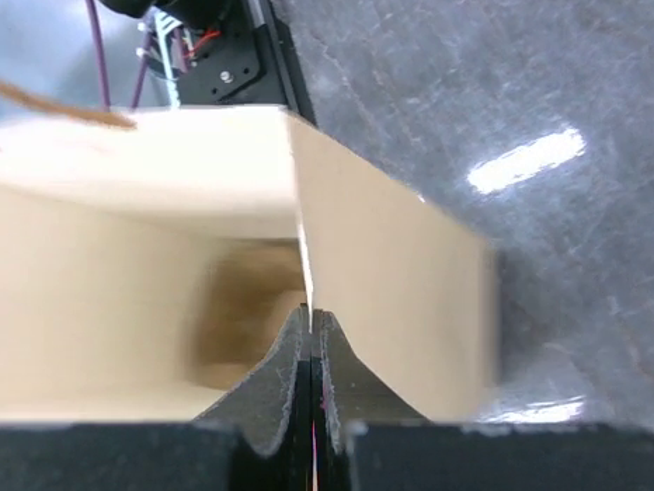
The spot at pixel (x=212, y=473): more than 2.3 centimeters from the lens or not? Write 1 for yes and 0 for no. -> 1
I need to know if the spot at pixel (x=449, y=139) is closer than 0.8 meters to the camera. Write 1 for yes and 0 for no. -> 1
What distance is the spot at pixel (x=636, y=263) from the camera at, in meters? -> It's 0.349 meters away.
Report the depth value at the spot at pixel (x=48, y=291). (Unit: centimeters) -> Around 29.0 centimeters.
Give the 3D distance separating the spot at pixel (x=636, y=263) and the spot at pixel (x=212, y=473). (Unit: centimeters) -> Just about 37.6 centimeters.
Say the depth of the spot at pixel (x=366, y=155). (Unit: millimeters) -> Around 451 millimeters.
